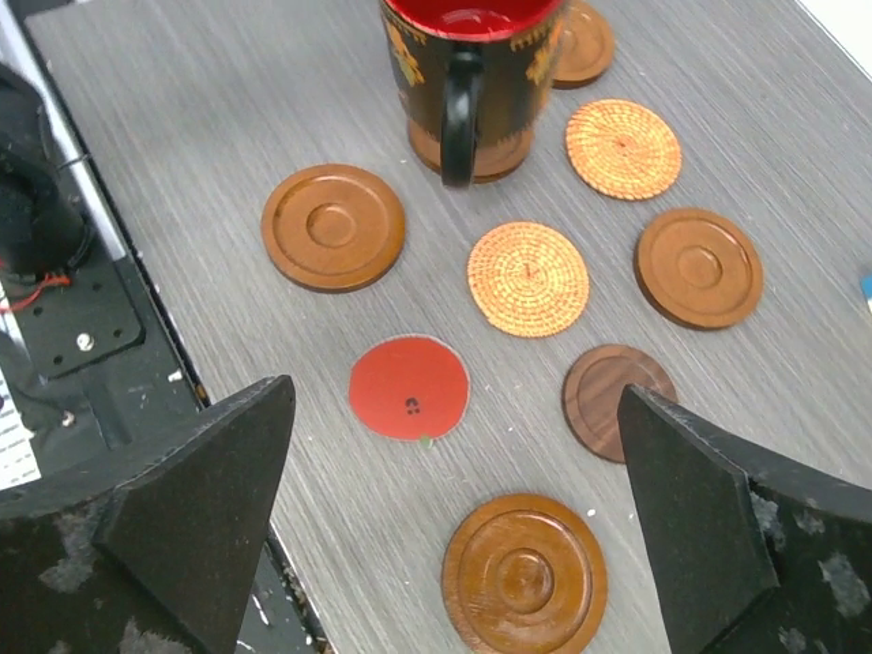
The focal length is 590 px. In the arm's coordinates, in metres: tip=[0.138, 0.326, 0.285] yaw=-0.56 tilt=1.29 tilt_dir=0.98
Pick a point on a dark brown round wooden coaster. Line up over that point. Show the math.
Dark brown round wooden coaster: at (613, 367)
Where the gripper would land: (412, 511)
Gap right in the image ≈ 0.148 m
Gap up in the image ≈ 0.106 m
Image right, in the arm's axes = (cos(yaw), sin(yaw)) = (cos(-0.56), sin(-0.56)) = (0.847, -0.531)
Image up, in the arm's axes = (-sin(yaw), cos(yaw)) = (0.531, 0.847)
Move = gap right × image right + gap up × image up = 0.148 × (0.847, -0.531) + 0.106 × (0.531, 0.847) = (0.182, 0.011) m
Target = tip + move = (0.138, 0.326) + (0.182, 0.011) = (0.320, 0.337) m
Distance to move = √(0.182² + 0.011²) = 0.182 m
Lined up already (within 0.02 m)? 0.182 ≥ 0.02, so no
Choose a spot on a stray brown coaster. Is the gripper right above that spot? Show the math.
Stray brown coaster: at (525, 572)
Where the gripper would land: (412, 511)
Gap right in the image ≈ 0.076 m
Gap up in the image ≈ -0.038 m
Image right, in the arm's axes = (cos(yaw), sin(yaw)) = (cos(-0.56), sin(-0.56)) = (0.847, -0.531)
Image up, in the arm's axes = (-sin(yaw), cos(yaw)) = (0.531, 0.847)
Move = gap right × image right + gap up × image up = 0.076 × (0.847, -0.531) + (-0.038) × (0.531, 0.847) = (0.044, -0.073) m
Target = tip + move = (0.138, 0.326) + (0.044, -0.073) = (0.182, 0.253) m
Distance to move = √(0.044² + (-0.073)²) = 0.085 m
Lined up (within 0.02 m)? 0.085 ≥ 0.02, so no
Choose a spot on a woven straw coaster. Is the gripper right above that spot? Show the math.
Woven straw coaster: at (529, 285)
Where the gripper would land: (412, 511)
Gap right in the image ≈ 0.086 m
Gap up in the image ≈ 0.170 m
Image right, in the arm's axes = (cos(yaw), sin(yaw)) = (cos(-0.56), sin(-0.56)) = (0.847, -0.531)
Image up, in the arm's axes = (-sin(yaw), cos(yaw)) = (0.531, 0.847)
Move = gap right × image right + gap up × image up = 0.086 × (0.847, -0.531) + 0.170 × (0.531, 0.847) = (0.163, 0.098) m
Target = tip + move = (0.138, 0.326) + (0.163, 0.098) = (0.301, 0.424) m
Distance to move = √(0.163² + 0.098²) = 0.190 m
Lined up (within 0.02 m)? 0.190 ≥ 0.02, so no
